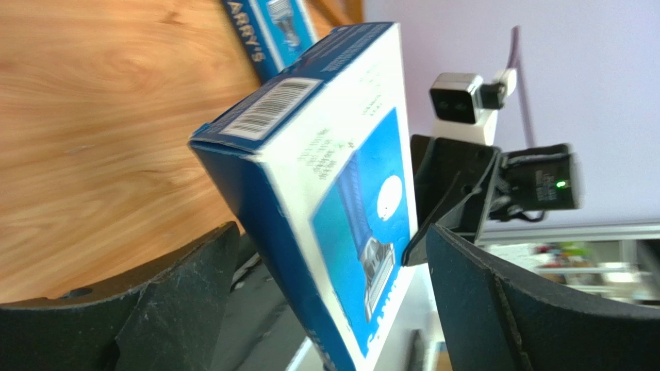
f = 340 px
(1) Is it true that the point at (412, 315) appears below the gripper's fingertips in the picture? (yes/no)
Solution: Yes
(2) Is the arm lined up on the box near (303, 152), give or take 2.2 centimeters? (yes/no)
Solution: No
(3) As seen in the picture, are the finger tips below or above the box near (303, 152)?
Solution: Below
